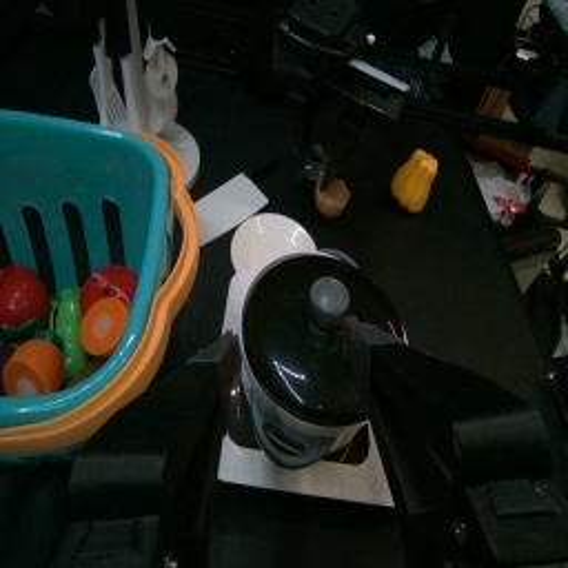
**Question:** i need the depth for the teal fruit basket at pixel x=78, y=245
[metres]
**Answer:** About 0.300 m.

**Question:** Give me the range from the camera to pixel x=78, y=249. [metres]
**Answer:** About 0.301 m.

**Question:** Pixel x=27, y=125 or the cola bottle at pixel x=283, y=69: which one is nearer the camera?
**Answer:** Not in this picture.

